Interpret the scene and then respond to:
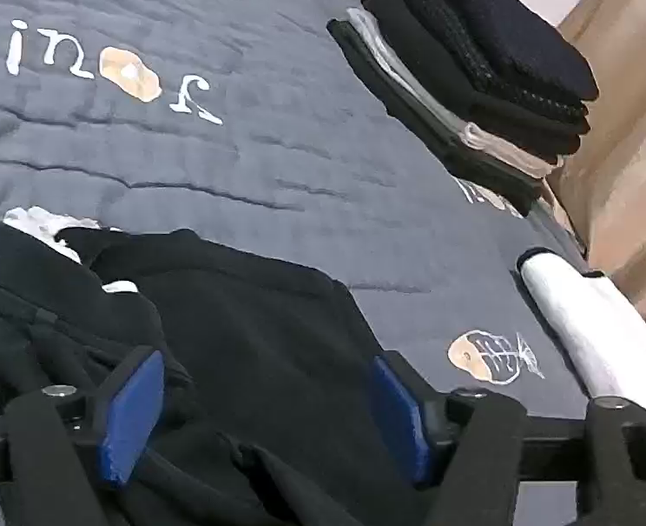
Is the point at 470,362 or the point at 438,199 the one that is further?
the point at 438,199

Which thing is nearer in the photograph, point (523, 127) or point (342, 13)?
point (523, 127)

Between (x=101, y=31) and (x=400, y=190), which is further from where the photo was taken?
(x=400, y=190)

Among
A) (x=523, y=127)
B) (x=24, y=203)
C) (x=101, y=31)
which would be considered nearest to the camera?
(x=24, y=203)

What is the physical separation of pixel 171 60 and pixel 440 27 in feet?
1.358

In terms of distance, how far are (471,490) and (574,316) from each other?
64.7 centimetres

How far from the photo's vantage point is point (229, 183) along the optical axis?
0.481 meters

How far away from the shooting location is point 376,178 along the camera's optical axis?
653 millimetres

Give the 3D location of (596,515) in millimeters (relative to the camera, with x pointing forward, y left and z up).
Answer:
(67, -32, -30)

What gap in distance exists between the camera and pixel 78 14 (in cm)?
50.2

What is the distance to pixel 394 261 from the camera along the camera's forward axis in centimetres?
56.0

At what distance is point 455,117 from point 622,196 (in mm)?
964

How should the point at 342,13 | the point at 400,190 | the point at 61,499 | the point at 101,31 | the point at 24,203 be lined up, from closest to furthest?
the point at 61,499 → the point at 24,203 → the point at 101,31 → the point at 400,190 → the point at 342,13

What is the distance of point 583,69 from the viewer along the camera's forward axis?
33.49 inches

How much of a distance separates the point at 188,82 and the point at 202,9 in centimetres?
23.1

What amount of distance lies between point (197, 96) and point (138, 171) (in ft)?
0.479

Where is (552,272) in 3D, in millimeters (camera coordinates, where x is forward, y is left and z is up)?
(699, -257, -14)

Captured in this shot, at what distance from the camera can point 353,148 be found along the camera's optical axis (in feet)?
2.206

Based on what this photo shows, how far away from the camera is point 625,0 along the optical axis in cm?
159.2

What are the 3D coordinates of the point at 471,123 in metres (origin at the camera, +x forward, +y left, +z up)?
(0.794, -0.189, 0.173)

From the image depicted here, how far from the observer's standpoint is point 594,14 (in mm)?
1671

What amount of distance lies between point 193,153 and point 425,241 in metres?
0.254

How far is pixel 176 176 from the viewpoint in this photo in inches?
17.47
